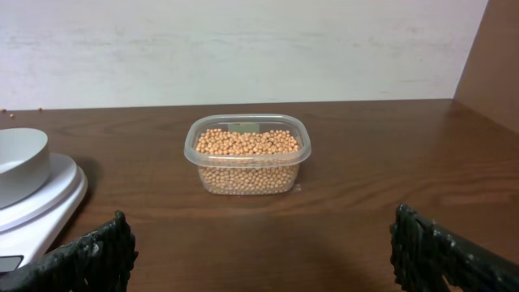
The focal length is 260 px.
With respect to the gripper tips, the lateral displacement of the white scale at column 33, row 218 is twenty-five centimetres left.
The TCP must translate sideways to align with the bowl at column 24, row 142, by thirty centimetres left.
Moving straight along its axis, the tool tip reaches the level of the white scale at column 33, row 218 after fifteen centimetres.
